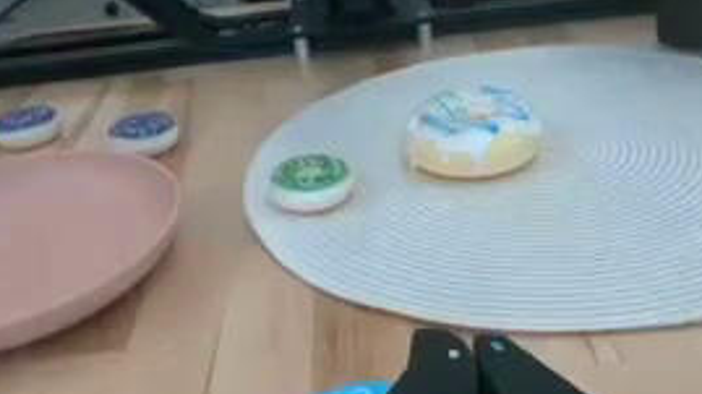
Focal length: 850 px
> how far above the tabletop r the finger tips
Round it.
16 cm
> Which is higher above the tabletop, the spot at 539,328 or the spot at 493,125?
The spot at 493,125
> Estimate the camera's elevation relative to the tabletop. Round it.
24 cm
